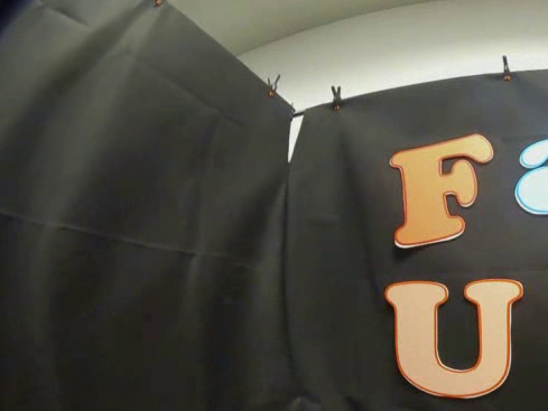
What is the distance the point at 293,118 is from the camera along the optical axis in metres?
1.27

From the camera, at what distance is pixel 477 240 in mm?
676

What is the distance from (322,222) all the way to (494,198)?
1.520 feet

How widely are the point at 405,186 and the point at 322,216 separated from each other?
247 millimetres

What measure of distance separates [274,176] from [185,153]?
13.17 inches

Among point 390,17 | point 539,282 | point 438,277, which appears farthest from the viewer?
point 390,17

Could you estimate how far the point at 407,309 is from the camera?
736 millimetres

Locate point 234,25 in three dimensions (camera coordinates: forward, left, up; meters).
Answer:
(2.722, 0.541, 1.697)

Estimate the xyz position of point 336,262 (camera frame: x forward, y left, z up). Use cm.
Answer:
(91.2, -16.2, -16.8)

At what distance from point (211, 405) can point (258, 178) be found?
66.1cm

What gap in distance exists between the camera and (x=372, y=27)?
2289 mm

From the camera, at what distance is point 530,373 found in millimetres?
485

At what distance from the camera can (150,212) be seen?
2.378 feet

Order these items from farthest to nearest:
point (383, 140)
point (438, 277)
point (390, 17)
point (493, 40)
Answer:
point (390, 17) > point (493, 40) > point (383, 140) > point (438, 277)

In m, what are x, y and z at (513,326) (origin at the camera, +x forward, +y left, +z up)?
(0.546, -0.458, -0.271)

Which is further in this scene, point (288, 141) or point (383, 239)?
point (288, 141)

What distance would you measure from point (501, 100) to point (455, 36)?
1.44m

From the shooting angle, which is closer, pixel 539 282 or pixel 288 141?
pixel 539 282

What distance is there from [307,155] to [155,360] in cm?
79.1

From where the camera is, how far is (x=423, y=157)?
87.0 centimetres

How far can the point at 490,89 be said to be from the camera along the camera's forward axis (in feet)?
2.75

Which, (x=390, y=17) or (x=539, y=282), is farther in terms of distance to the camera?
(x=390, y=17)

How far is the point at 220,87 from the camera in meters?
0.96
